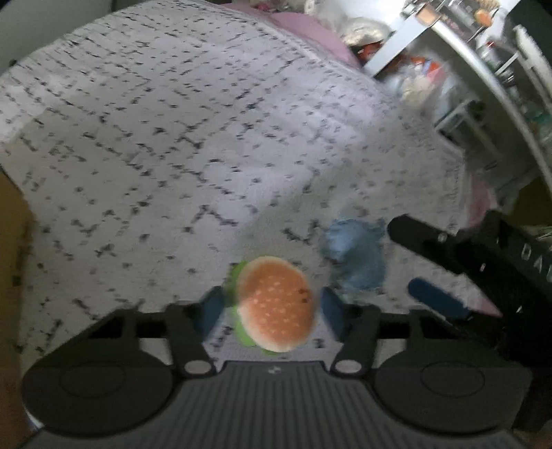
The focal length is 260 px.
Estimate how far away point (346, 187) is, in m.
0.240
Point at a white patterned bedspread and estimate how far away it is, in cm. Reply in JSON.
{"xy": [172, 137], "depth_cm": 20.1}
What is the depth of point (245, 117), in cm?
24.4
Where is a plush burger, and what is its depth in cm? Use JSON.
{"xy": [276, 304], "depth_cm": 12.7}
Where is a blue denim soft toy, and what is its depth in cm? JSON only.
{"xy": [355, 255], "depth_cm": 18.8}
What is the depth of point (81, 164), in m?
0.163
